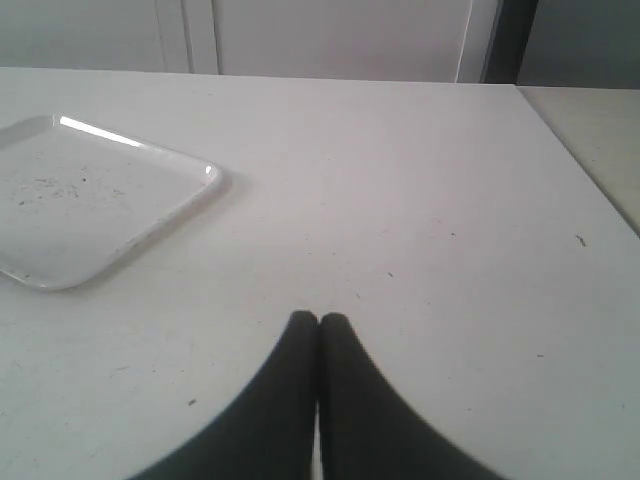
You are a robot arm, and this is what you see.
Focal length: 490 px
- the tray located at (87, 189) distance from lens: 0.448 m.
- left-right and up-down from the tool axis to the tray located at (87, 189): Left by 0.204 m, down by 0.059 m.
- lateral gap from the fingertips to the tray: Left by 0.204 m.
